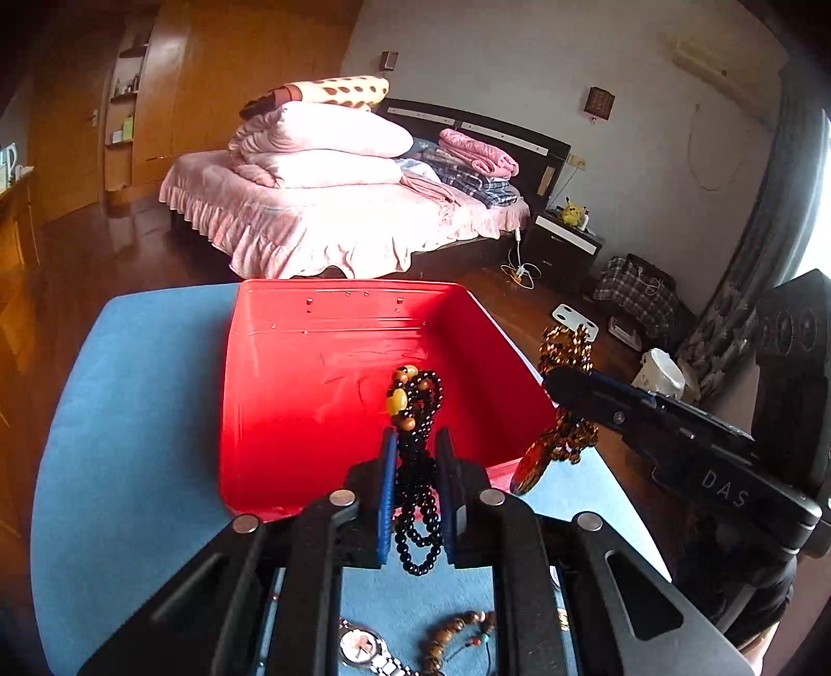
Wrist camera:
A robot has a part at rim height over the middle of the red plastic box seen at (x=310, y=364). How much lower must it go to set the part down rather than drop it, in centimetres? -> Approx. 6.2cm.
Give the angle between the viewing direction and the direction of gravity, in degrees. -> Approx. 53 deg.
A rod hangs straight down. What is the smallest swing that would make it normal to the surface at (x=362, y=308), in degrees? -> Approx. 88 deg.
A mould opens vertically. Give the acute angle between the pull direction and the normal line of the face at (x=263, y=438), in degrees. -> Approx. 3 deg.
